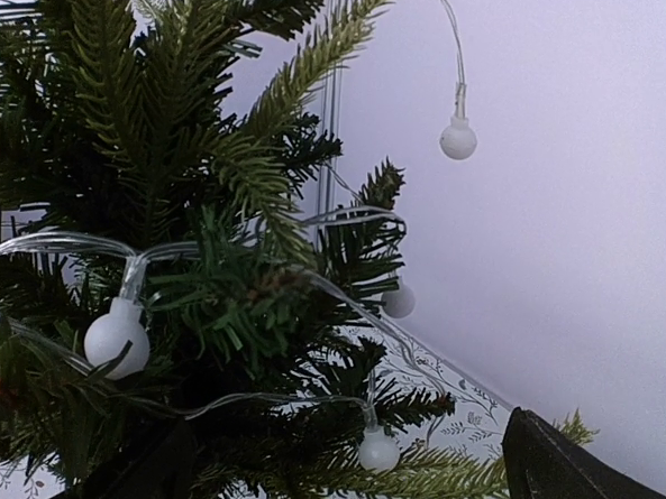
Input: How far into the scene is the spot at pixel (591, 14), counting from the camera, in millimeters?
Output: Depth: 301 millimeters.
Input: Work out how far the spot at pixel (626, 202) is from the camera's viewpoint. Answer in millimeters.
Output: It's roughly 314 millimeters from the lens.
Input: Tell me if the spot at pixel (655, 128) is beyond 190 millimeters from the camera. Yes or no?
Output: Yes
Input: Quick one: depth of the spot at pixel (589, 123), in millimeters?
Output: The depth is 339 millimeters.
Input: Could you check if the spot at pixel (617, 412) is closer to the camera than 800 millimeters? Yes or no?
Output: Yes
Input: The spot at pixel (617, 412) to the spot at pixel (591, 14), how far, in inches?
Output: About 17.7 inches, straight-line.
